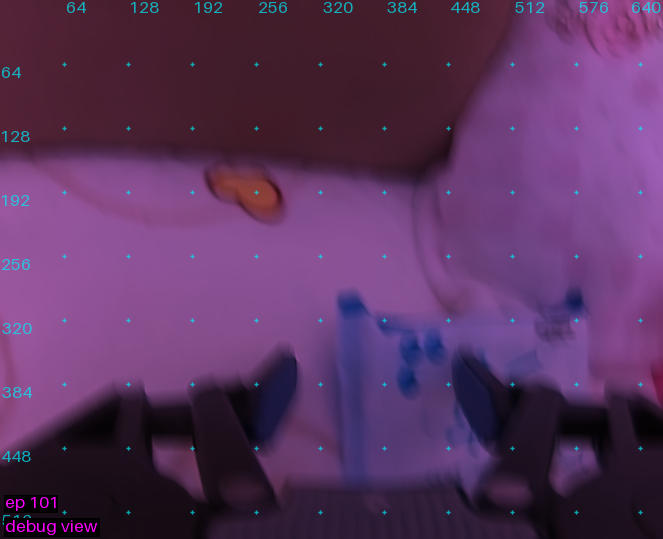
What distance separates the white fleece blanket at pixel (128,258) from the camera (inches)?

7.0

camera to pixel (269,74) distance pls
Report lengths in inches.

7.4

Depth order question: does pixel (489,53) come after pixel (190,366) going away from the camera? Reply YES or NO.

YES

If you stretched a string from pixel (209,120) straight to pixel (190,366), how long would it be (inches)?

4.5

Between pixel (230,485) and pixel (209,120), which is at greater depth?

pixel (209,120)

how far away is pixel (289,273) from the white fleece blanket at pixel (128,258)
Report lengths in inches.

2.8

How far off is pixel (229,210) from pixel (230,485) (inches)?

6.3

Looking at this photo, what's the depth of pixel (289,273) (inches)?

7.8

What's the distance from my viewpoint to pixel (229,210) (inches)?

8.1

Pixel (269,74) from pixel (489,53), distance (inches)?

4.4

